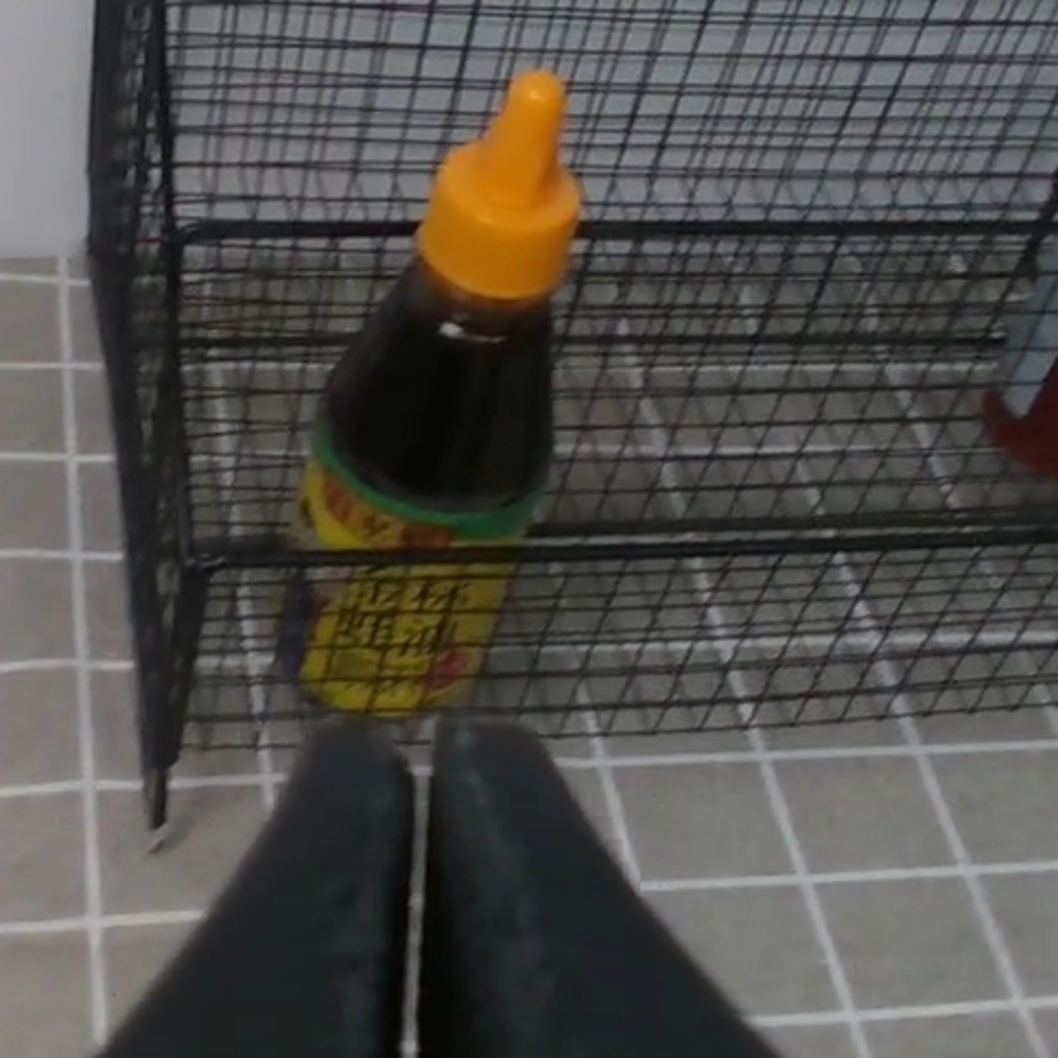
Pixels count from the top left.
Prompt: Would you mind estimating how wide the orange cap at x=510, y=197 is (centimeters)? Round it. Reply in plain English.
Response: The width across the orange cap at x=510, y=197 works out to 3cm.

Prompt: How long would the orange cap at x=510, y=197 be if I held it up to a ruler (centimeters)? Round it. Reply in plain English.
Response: In real life, the orange cap at x=510, y=197 is about 5cm long.

